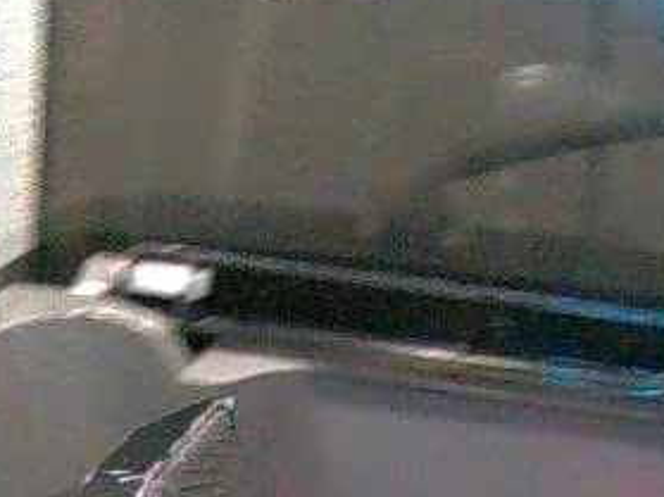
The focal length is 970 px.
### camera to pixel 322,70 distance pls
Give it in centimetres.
35.7 centimetres

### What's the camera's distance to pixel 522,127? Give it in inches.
14.1 inches

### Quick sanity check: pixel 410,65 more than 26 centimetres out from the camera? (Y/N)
Y

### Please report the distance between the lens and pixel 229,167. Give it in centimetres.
36.9 centimetres

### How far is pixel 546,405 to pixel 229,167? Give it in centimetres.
14.7 centimetres

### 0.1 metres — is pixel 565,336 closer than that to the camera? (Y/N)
N

